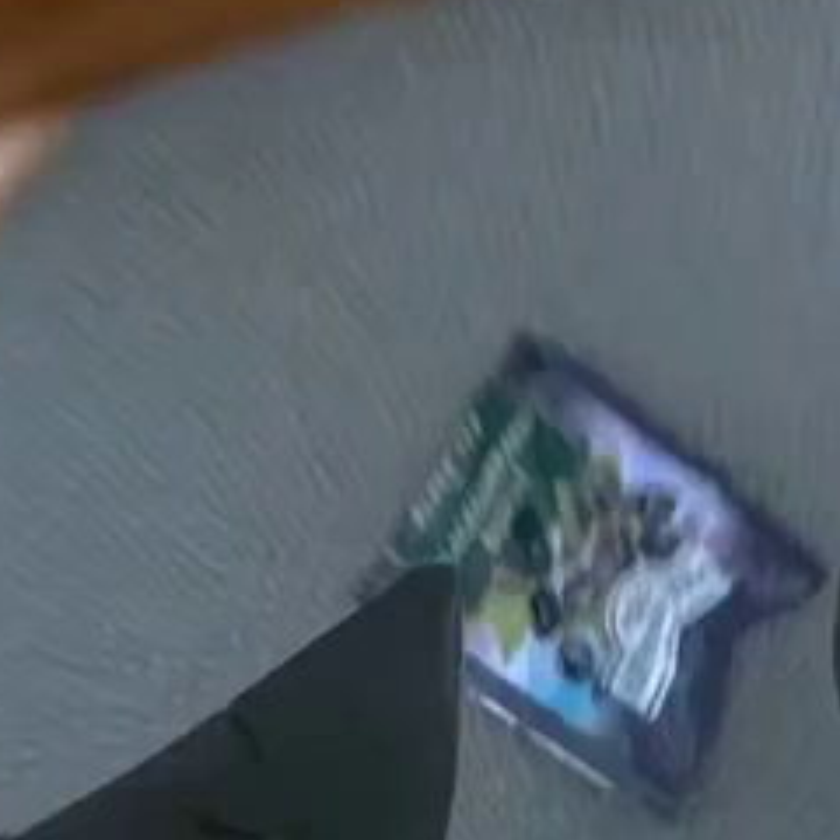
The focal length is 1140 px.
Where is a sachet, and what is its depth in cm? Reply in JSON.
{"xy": [586, 568], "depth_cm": 21.3}
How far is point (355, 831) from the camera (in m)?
0.07
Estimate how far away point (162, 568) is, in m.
0.24
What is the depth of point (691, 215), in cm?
23.9
